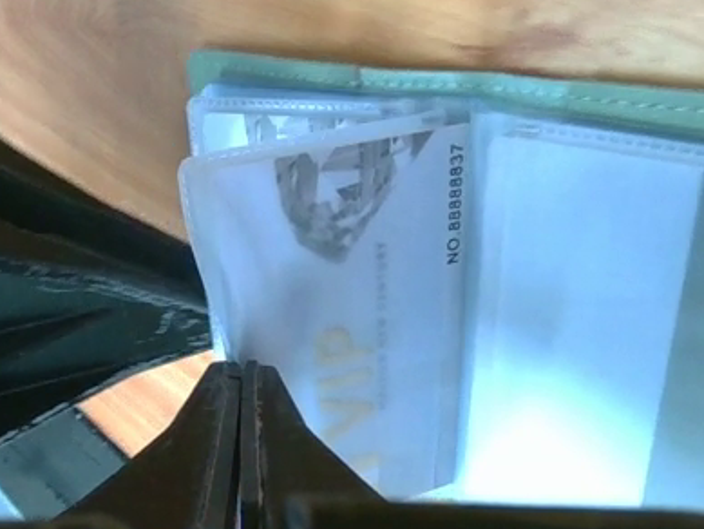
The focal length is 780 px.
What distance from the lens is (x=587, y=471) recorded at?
16.4 cm

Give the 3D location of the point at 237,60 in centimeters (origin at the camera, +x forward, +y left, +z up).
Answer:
(19.2, 2.9, 5.1)

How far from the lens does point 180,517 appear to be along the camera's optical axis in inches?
2.89

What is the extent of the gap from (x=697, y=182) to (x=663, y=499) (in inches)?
2.39

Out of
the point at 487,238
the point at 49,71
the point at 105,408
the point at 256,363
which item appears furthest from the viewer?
the point at 105,408

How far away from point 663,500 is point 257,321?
8.4 centimetres

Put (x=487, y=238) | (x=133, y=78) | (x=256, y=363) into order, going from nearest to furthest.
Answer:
(x=256, y=363) < (x=487, y=238) < (x=133, y=78)

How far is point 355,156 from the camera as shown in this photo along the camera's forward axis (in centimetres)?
14.2

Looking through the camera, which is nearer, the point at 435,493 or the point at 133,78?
the point at 435,493

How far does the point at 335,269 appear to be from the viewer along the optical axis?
0.145 metres

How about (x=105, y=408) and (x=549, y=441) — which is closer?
(x=549, y=441)

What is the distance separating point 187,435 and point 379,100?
93 millimetres

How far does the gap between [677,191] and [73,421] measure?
0.276 m

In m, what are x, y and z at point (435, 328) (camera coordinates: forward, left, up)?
(0.165, -0.016, -0.013)

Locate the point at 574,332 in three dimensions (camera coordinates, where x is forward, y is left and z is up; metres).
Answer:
(0.155, -0.042, -0.013)

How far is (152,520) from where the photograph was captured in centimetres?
7.2

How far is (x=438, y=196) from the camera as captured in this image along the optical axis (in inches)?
6.10

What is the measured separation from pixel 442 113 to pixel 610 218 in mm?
36

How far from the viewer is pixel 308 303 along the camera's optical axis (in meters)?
0.144

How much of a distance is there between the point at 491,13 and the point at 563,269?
0.049 meters

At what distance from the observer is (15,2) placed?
0.824 feet

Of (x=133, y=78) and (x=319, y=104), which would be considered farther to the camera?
(x=133, y=78)

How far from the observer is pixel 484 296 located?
0.545ft
